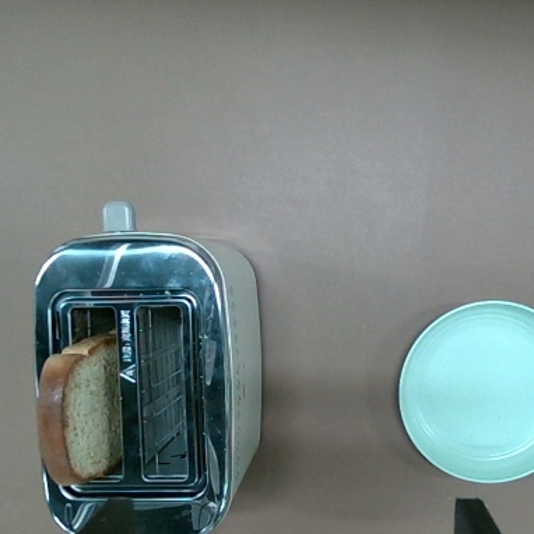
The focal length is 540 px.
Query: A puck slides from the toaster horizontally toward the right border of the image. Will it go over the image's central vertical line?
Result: yes
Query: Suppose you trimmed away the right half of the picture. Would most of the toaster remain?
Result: yes
